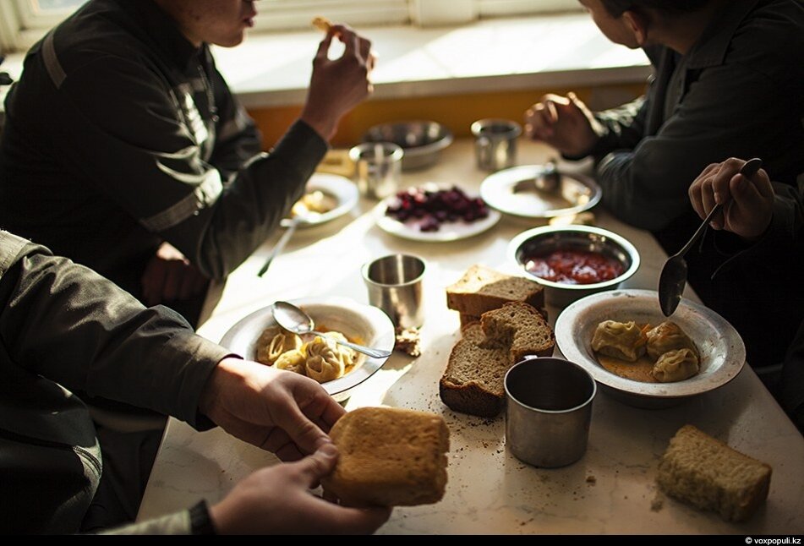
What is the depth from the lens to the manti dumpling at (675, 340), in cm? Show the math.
Edge pixels: (645, 348), (696, 348)
Actual span across the view ≈ 8.5 cm
Span in pixels = 696 - 645 = 51 px
Focal length ≈ 670 px
Depth = focal length × actual span / span in pixels = 670 × 8.5 / 51 = 111.7 cm
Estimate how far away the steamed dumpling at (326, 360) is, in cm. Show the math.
Edge pixels: (321, 337), (321, 383)
Actual span across the view ≈ 8.0 cm
Span in pixels = 383 - 337 = 46 px
Depth = focal length × actual span / span in pixels = 670 × 8.0 / 46 = 116.5 cm
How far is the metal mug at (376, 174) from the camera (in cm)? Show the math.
Edge pixels: (376, 142), (377, 200)
Actual span across the view ≈ 16.3 cm
Span in pixels = √((377 - 376)² + (200 - 142)²) = 58 px
Depth = focal length × actual span / span in pixels = 670 × 16.3 / 58 = 188.3 cm
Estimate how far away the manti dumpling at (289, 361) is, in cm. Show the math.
Edge pixels: (274, 362), (305, 362)
Actual span across the view ≈ 5.5 cm
Span in pixels = 305 - 274 = 31 px
Depth = focal length × actual span / span in pixels = 670 × 5.5 / 31 = 118.9 cm
